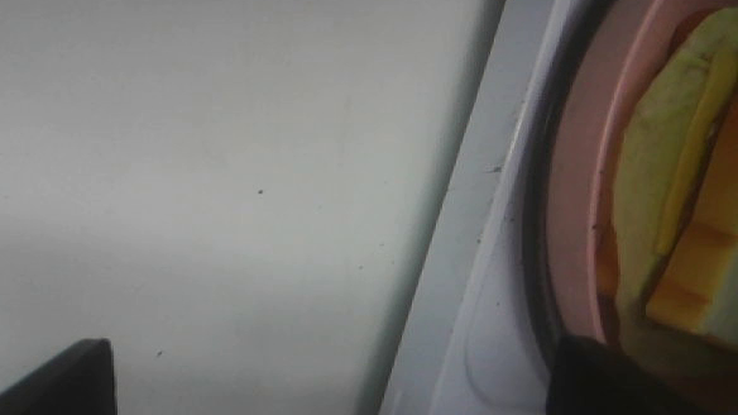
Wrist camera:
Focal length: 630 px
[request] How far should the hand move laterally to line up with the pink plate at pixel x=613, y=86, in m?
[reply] 0.096 meters to the right.
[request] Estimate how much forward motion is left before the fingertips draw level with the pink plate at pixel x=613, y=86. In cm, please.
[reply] 11.1 centimeters.
